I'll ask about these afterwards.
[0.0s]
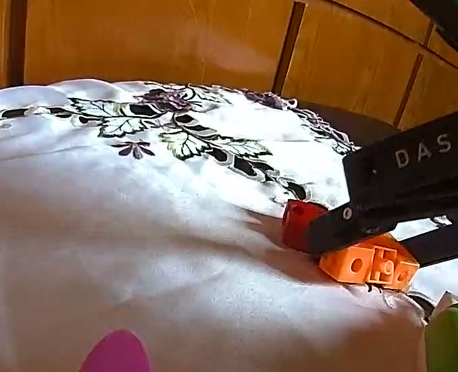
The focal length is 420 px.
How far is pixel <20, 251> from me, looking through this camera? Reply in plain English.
Along the camera's viewing axis, pixel <20, 251> is 0.161 meters out.
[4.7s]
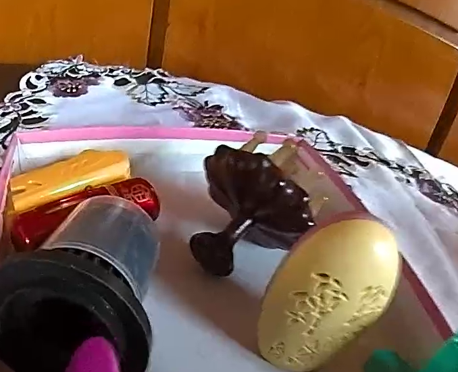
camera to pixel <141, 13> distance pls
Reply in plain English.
The camera's distance to pixel <141, 13> comes out to 0.444 meters.
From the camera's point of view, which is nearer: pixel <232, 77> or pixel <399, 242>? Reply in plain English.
Comparing pixel <232, 77> and pixel <399, 242>, the smaller distance from the camera belongs to pixel <399, 242>.
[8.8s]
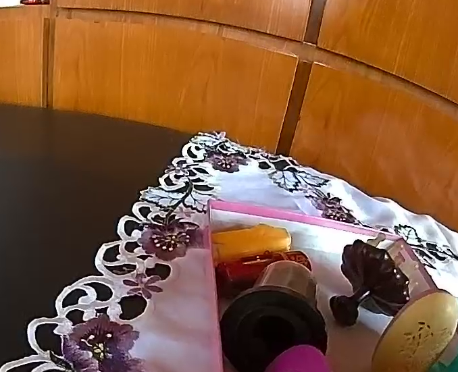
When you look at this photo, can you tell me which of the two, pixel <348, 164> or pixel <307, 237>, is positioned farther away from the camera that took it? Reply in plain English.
Between pixel <348, 164> and pixel <307, 237>, the one lying at greater depth is pixel <348, 164>.
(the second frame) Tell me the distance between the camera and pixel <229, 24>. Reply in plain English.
The picture puts pixel <229, 24> at a depth of 0.452 meters.
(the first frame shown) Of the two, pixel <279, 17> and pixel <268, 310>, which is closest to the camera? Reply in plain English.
For pixel <279, 17> versus pixel <268, 310>, closer to the camera is pixel <268, 310>.
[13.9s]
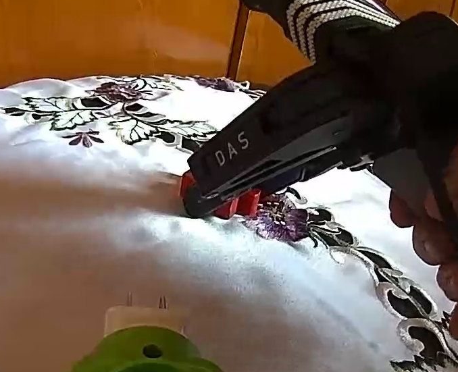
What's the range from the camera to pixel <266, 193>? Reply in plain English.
From where the picture was taken, pixel <266, 193> is about 0.249 meters away.
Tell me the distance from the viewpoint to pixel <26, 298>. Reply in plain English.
Pixel <26, 298> appears at a camera distance of 0.140 meters.
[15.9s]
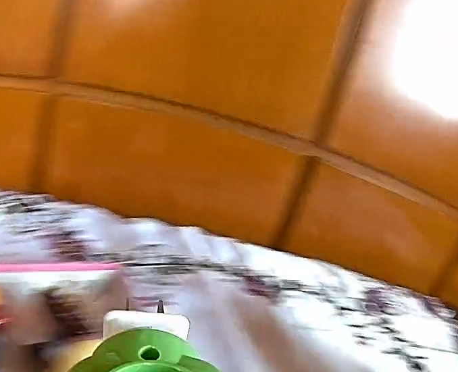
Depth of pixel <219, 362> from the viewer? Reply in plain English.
The z-distance from the camera to pixel <219, 362> is 0.325 meters.
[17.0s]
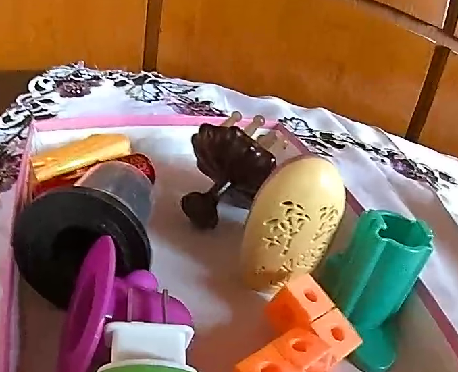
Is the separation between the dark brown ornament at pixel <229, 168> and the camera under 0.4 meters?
Yep.
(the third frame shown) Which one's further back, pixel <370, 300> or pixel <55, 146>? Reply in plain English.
Between pixel <370, 300> and pixel <55, 146>, the one lying at greater depth is pixel <55, 146>.
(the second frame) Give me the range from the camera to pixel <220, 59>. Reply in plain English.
The distance between the lens and pixel <220, 59> is 0.474 meters.
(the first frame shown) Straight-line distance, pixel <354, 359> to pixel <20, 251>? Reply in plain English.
The straight-line distance between pixel <354, 359> and pixel <20, 251> is 0.152 meters.
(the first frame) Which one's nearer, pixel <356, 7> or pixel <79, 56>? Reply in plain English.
Of pixel <356, 7> and pixel <79, 56>, the shallower in depth is pixel <79, 56>.
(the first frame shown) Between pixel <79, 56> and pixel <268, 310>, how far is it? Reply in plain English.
The direct distance between pixel <268, 310> and pixel <79, 56> works out to 0.385 meters.
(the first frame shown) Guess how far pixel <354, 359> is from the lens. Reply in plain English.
Measured from the camera, pixel <354, 359> is 0.161 meters away.
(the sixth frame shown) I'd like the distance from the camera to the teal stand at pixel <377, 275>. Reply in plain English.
From where the picture was taken, the teal stand at pixel <377, 275> is about 0.170 meters away.
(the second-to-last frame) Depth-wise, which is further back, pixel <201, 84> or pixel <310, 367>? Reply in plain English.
Between pixel <201, 84> and pixel <310, 367>, the greater distance from the camera belongs to pixel <201, 84>.
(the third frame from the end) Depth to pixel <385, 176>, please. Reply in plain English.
Pixel <385, 176> has a depth from the camera of 0.153 meters.
